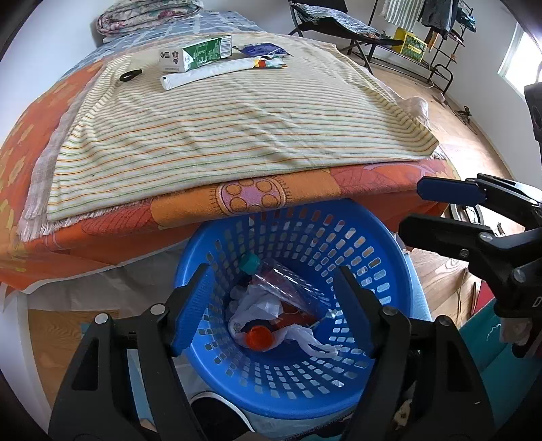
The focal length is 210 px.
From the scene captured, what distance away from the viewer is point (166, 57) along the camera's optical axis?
0.212m

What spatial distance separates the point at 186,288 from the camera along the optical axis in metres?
0.089

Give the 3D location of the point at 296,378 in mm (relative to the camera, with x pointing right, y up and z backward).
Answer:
(34, -221, -215)

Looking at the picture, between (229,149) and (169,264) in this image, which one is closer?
(229,149)

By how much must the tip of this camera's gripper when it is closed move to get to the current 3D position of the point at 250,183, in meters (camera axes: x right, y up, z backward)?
(-0.017, 0.060, -0.037)

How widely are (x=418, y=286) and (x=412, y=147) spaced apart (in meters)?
0.407

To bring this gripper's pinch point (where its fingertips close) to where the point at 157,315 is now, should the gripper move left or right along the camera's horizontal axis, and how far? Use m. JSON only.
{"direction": "left", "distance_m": 0.046}

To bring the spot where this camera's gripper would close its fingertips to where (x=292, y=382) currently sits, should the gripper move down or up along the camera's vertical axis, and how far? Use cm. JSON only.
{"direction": "down", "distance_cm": 17.6}

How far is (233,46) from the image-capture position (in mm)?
280

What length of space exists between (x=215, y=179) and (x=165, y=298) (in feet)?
1.165

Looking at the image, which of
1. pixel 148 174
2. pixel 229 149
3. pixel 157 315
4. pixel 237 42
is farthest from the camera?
pixel 237 42

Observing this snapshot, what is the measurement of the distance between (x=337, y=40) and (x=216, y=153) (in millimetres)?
2130

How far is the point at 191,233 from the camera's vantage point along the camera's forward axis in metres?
0.194

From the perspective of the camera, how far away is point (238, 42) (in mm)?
345

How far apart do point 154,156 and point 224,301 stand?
27.5cm

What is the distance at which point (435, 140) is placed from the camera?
0.742 feet

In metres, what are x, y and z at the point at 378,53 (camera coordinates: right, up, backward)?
(1.157, 1.734, -1.529)

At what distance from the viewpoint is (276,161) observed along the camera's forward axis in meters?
0.179

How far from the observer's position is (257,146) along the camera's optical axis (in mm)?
183

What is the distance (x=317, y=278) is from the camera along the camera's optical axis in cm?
37.9

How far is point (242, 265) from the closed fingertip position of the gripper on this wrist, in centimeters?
19.0

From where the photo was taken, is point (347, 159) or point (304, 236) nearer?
point (347, 159)

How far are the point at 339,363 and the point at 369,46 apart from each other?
84.92 inches

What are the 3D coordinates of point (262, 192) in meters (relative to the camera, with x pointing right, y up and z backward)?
(-0.008, 0.017, -0.164)

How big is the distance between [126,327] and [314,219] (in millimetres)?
253

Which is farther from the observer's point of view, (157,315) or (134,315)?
(134,315)

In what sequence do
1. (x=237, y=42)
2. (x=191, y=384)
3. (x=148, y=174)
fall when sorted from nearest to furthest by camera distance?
(x=148, y=174)
(x=191, y=384)
(x=237, y=42)
